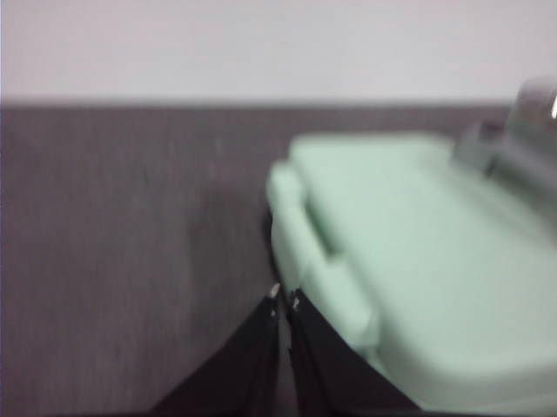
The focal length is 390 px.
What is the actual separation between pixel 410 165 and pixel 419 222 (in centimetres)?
8.9

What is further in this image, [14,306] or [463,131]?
[463,131]

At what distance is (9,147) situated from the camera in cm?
49.4

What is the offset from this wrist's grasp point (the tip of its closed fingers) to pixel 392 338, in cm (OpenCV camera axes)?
(5.2, 3.4, 7.2)

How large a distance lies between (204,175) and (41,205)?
0.553 feet

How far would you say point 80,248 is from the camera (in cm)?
34.3

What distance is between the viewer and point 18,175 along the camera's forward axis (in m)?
0.437

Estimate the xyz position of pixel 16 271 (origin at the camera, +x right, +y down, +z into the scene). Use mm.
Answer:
(-213, 50, 315)

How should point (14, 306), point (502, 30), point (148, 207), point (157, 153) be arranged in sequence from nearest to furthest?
point (14, 306) → point (148, 207) → point (157, 153) → point (502, 30)

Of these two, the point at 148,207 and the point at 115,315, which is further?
the point at 148,207

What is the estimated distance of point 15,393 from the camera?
0.758 ft

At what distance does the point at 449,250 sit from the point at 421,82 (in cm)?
63.7

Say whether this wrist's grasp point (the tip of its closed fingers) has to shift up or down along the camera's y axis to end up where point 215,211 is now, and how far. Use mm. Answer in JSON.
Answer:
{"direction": "up", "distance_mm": 27}

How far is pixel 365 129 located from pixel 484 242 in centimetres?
42.3

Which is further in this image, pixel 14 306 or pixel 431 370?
pixel 14 306

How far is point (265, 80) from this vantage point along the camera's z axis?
710mm

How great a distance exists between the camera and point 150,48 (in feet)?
2.085

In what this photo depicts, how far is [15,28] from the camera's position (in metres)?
0.574

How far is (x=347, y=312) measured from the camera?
205mm

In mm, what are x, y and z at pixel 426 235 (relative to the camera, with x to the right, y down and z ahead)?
(90, 17, 251)

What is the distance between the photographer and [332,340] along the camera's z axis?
0.289ft

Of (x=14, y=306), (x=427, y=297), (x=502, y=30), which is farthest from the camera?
(x=502, y=30)

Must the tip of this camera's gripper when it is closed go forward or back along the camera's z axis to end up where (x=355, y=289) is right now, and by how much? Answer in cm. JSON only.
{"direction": "forward", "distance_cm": 9.5}

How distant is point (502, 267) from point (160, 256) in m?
0.260

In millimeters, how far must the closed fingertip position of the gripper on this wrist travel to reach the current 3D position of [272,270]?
216

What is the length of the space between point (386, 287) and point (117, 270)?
0.223 m

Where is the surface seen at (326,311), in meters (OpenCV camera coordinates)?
(0.022, 0.056, 0.214)
